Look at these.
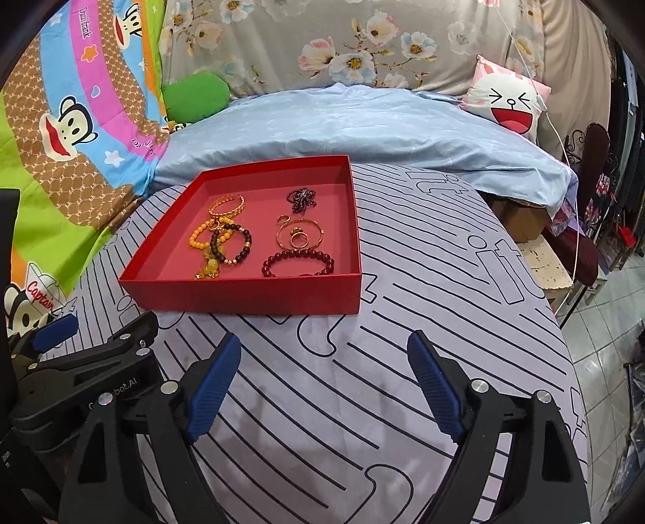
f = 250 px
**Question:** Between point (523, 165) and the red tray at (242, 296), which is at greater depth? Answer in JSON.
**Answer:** {"estimate": "point (523, 165)"}

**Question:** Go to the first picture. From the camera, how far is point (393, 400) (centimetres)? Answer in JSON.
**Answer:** {"estimate_cm": 15.8}

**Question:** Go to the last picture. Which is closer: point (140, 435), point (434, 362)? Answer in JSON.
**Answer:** {"estimate": "point (434, 362)"}

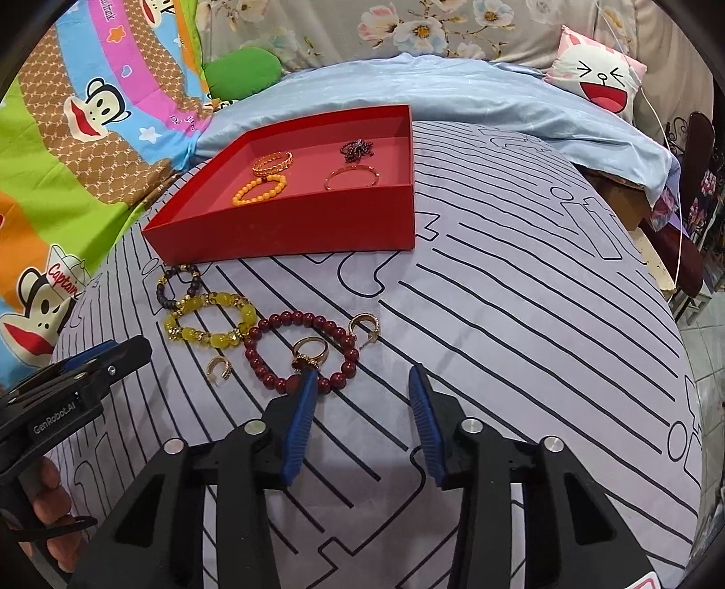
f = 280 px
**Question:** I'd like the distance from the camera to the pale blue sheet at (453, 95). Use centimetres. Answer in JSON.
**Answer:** {"estimate_cm": 39.6}

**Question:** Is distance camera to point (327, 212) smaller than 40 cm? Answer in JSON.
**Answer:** {"estimate": true}

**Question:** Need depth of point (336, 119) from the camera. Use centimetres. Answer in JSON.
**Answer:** {"estimate_cm": 31.6}

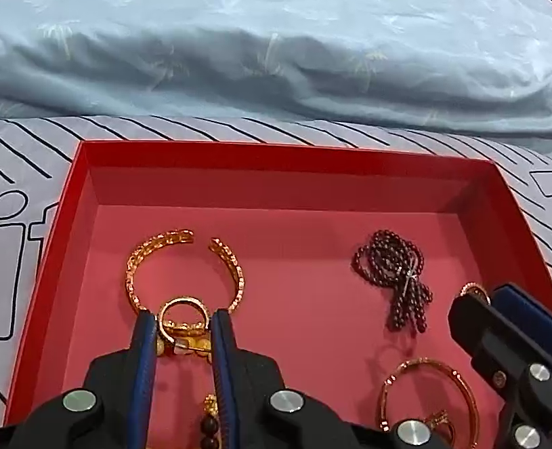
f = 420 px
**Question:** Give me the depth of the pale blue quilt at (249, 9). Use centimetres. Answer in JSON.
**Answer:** {"estimate_cm": 34.1}

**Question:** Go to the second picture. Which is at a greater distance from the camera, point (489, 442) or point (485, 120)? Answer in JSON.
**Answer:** {"estimate": "point (485, 120)"}

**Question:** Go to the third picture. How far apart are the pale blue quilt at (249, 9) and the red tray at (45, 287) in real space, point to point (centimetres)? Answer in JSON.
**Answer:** {"estimate_cm": 30.2}

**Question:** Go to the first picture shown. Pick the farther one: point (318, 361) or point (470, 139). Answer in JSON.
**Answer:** {"estimate": "point (470, 139)"}

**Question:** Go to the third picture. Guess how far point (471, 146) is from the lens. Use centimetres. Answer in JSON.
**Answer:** {"estimate_cm": 31.9}

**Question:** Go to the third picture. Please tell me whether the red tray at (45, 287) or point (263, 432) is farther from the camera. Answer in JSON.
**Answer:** {"estimate": "red tray at (45, 287)"}

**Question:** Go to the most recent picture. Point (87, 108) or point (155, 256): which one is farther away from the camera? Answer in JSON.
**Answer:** {"estimate": "point (87, 108)"}

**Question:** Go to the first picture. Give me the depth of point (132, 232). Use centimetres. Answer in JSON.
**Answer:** {"estimate_cm": 35.0}

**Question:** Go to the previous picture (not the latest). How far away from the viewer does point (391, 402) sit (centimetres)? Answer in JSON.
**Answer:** {"estimate_cm": 13.1}

